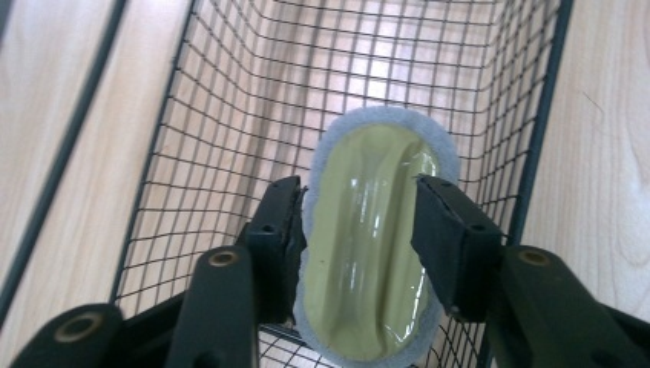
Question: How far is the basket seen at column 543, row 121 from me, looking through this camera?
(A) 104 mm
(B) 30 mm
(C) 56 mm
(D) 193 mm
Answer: A

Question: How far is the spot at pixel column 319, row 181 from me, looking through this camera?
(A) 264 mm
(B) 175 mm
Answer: B

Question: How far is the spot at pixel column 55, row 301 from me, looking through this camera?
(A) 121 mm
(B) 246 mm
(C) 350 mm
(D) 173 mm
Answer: B

